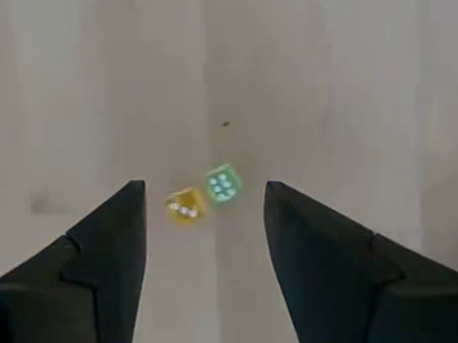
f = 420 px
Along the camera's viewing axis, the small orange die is 20.6 centimeters out.
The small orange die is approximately 1.9 centimeters in width.
